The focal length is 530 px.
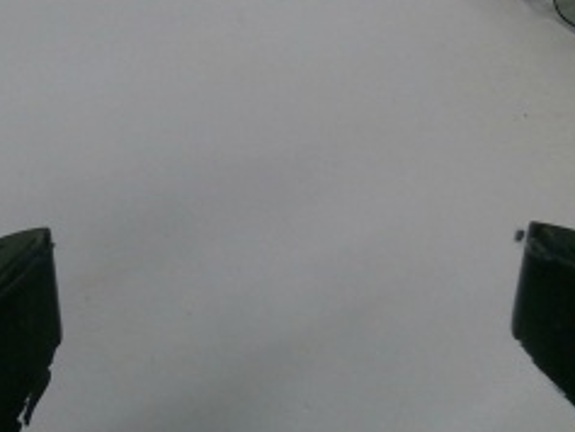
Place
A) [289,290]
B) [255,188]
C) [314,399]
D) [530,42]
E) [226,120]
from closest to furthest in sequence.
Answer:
[314,399], [289,290], [255,188], [226,120], [530,42]

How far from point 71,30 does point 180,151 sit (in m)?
0.10

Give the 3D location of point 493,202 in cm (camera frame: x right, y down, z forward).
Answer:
(7.4, -0.5, 19.9)

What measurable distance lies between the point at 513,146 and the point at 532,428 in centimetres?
11.2

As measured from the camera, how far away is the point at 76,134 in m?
0.20

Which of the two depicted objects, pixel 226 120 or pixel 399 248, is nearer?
pixel 399 248

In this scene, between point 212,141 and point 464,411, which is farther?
point 212,141

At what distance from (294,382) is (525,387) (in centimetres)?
6.6

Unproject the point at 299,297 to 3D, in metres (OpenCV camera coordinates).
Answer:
(0.003, 0.025, 0.166)

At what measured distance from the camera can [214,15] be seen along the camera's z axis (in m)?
0.26

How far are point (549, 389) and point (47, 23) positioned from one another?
25.0cm

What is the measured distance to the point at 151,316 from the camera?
156mm

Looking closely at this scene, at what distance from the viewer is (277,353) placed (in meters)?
0.15

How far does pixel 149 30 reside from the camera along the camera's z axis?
24.4 centimetres

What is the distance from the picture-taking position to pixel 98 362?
14.5 centimetres

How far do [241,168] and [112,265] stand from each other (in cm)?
6.0

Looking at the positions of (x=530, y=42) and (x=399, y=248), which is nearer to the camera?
(x=399, y=248)

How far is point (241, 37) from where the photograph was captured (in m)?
0.25

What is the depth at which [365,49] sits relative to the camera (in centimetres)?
24.9

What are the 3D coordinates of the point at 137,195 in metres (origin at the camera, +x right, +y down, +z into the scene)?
(-0.054, -0.007, 0.183)

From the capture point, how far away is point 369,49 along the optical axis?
0.25 meters

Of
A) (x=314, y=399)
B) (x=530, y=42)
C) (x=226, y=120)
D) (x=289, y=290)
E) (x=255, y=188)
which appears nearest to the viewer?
(x=314, y=399)

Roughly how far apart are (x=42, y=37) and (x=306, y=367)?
19.1cm
